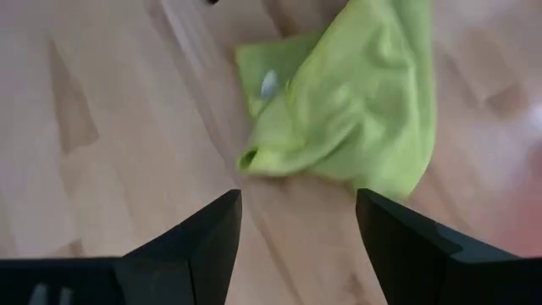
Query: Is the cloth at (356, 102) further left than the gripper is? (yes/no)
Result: No
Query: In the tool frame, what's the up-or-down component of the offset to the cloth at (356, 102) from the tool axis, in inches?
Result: 0.7 inches up
